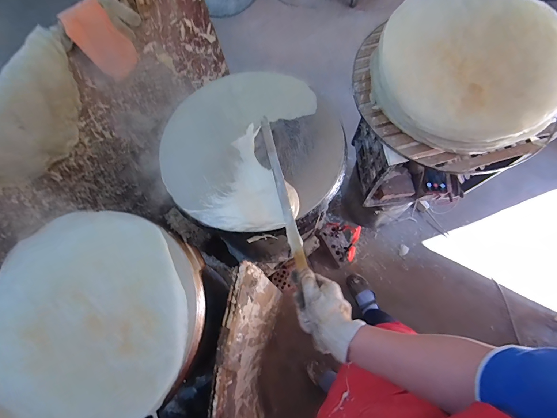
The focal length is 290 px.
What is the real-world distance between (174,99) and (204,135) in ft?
1.144

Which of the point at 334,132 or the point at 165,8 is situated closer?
the point at 334,132

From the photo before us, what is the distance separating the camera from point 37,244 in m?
0.555

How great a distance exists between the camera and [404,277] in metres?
1.388

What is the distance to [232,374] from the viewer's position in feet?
2.063

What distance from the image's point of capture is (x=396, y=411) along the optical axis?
0.403m

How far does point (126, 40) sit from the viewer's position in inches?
26.12

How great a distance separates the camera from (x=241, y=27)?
6.260 ft

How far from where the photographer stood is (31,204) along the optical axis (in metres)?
0.686

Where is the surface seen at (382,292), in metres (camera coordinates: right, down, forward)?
(0.492, 0.396, 1.384)

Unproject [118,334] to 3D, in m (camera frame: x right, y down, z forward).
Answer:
(-0.269, 0.211, 0.493)

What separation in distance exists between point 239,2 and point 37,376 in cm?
232.9

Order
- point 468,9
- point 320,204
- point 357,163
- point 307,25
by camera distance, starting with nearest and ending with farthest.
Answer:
point 320,204
point 468,9
point 357,163
point 307,25

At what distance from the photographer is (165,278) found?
517mm

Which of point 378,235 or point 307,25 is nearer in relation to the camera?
point 378,235

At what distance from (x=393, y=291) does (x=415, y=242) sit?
0.265 metres

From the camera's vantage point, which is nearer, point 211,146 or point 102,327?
point 102,327

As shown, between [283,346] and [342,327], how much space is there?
0.979 metres

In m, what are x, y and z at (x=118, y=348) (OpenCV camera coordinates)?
(-0.265, 0.232, 0.485)

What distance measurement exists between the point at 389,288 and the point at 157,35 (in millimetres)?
1324

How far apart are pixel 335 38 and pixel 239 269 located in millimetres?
1908

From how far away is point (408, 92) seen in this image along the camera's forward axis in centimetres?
61.6

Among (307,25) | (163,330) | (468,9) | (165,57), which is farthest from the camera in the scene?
(307,25)
